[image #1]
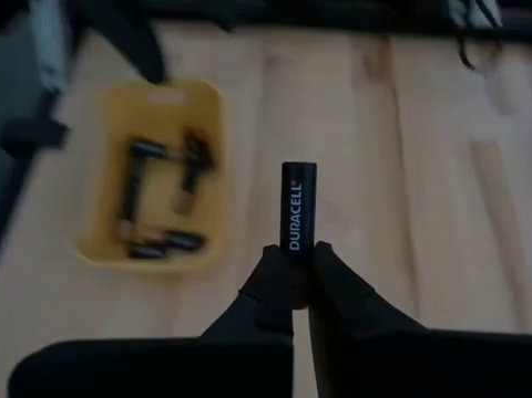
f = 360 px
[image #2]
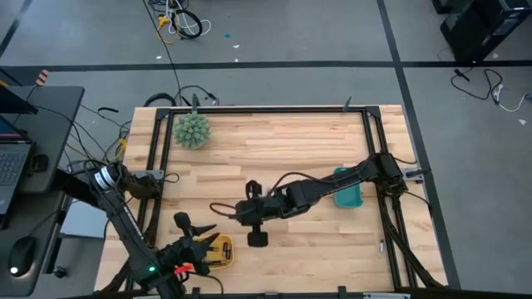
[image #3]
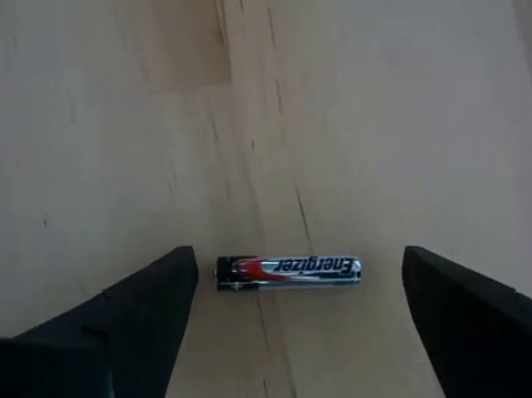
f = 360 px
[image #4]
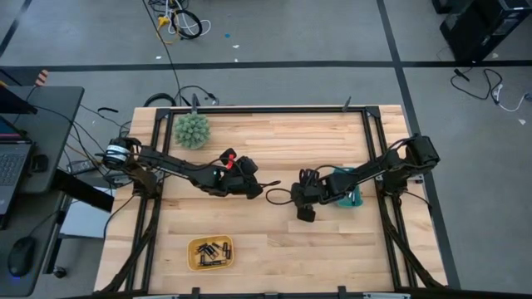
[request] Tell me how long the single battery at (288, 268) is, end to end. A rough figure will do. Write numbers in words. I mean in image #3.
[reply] four centimetres
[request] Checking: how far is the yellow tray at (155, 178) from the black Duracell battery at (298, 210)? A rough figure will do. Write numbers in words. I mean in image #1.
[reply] twenty-three centimetres
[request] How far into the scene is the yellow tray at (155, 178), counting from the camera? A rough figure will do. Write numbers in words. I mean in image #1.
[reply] thirty-one centimetres
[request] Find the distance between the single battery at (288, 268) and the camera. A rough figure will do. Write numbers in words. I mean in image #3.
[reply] eleven centimetres
